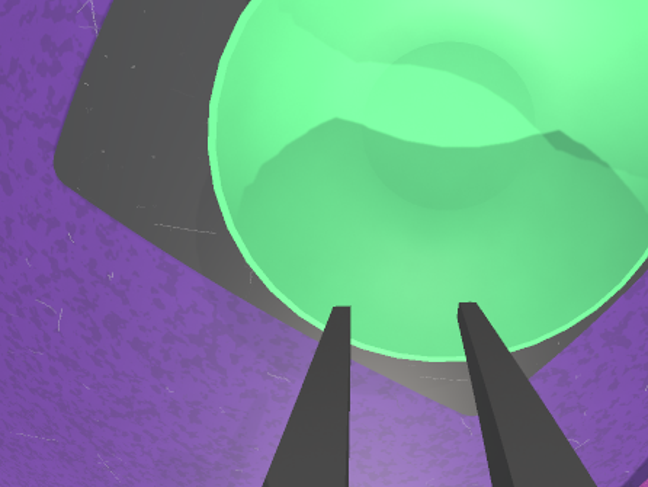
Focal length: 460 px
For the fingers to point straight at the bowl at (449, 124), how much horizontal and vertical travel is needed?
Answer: Right: 2.5 cm, up: 3.2 cm.
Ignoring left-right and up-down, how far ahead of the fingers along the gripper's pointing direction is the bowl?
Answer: 8.4 cm.
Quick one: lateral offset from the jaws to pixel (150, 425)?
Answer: Left: 17.7 cm.
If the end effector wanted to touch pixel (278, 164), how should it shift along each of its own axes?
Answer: Left: 4.6 cm, up: 1.9 cm, forward: 6.7 cm.
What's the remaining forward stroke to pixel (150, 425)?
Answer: 9.3 cm.
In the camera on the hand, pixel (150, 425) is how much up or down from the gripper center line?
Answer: Down: 20.4 cm.
